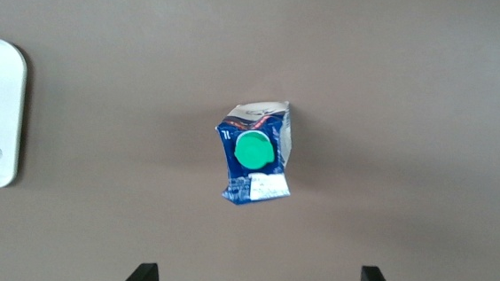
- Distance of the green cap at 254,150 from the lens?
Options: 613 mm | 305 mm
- 305 mm
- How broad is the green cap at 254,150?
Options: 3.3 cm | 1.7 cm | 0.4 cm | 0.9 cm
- 3.3 cm
